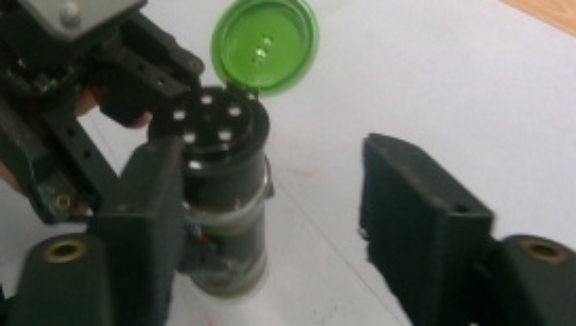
Operator: Give me the depth of the surface at (375,92). Use millimeters. A rough figure will do. Don't use digits.
Robot: three hundred ninety-five millimetres
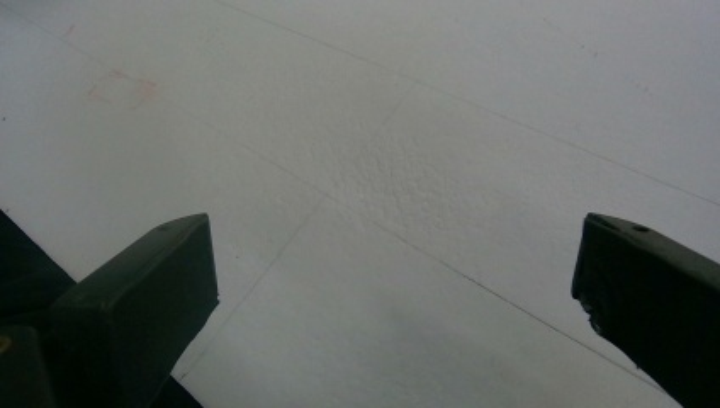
Operator: Give me the depth of the surface at (95,184). Use millimeters. A rough figure will do. Don't use digits.
Robot: two hundred sixteen millimetres
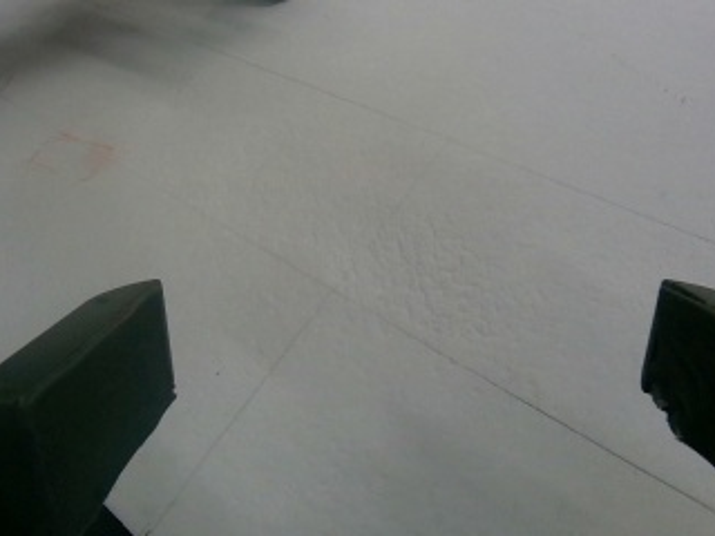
Operator: Give me the depth of the surface at (322,54). Use millimeters. A rough figure will do. Don't use digits.
Robot: two hundred seventy-two millimetres
